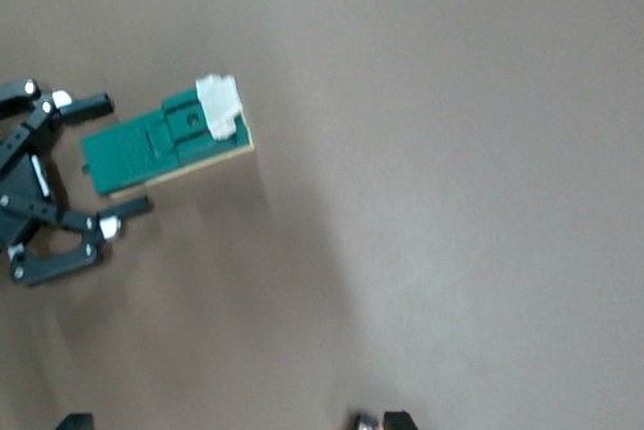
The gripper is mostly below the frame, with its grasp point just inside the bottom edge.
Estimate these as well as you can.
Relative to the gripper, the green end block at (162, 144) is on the left.
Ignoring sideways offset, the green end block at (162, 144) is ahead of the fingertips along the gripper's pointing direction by 0.202 m.
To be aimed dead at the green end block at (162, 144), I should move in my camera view up.
